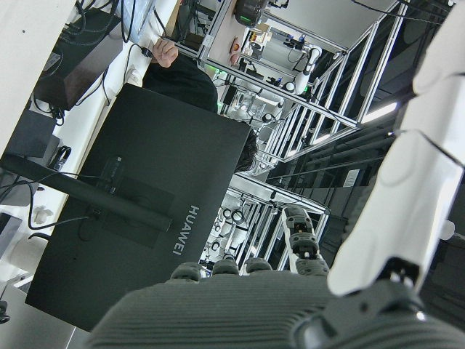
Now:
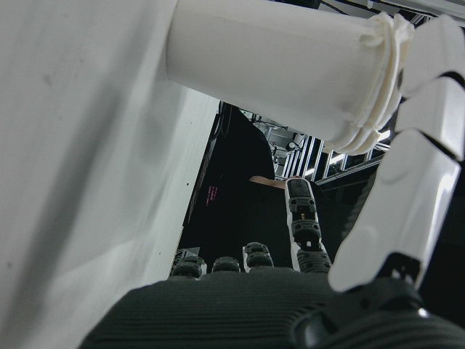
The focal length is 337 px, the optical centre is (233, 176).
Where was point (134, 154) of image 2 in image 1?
out of view
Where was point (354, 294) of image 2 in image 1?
on the gripper
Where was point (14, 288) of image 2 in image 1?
out of view
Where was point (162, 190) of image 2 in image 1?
out of view
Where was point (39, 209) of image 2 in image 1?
out of view
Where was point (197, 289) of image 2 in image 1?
on the gripper
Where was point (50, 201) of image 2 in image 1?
out of view
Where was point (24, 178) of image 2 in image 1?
out of view
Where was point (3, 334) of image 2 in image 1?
out of view
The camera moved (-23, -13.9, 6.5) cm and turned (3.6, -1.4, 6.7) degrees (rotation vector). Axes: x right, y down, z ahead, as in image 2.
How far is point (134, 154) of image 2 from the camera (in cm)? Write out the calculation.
Match in image 1: out of view, so can't triangulate
Depth ≈ 17.5 cm
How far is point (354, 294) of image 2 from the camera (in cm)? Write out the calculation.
Match in image 1: it moves with the camera, so can't triangulate
Depth ≈ 7.6 cm
